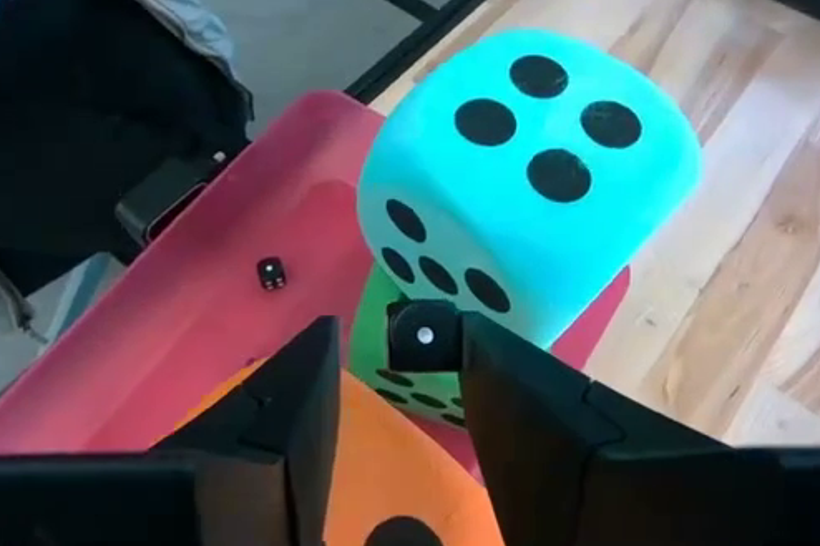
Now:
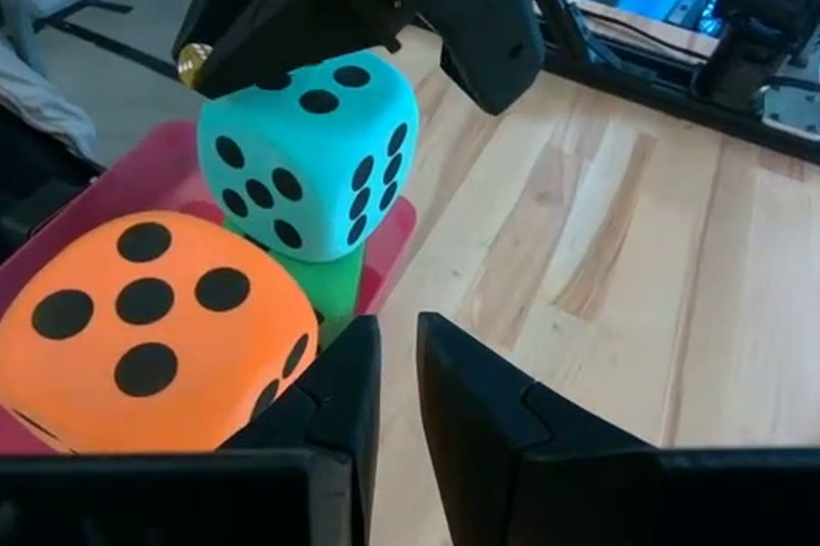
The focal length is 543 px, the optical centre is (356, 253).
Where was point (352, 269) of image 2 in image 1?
hidden
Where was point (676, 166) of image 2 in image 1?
out of view
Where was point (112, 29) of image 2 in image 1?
out of view
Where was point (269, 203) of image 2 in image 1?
[451, 290]
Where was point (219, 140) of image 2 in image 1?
[393, 203]
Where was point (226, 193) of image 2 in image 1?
[388, 251]
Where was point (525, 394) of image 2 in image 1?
on the gripper
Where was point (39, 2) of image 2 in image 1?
out of view
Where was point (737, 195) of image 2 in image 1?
out of view
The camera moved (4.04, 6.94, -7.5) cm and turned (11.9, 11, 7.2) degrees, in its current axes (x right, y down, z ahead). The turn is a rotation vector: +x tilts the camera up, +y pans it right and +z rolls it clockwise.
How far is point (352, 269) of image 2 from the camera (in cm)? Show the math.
Same point in image 1: hidden, so can't triangulate
Depth ≈ 28.0 cm
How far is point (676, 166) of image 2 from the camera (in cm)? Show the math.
Same point in image 1: out of view, so can't triangulate
Depth ≈ 47.1 cm
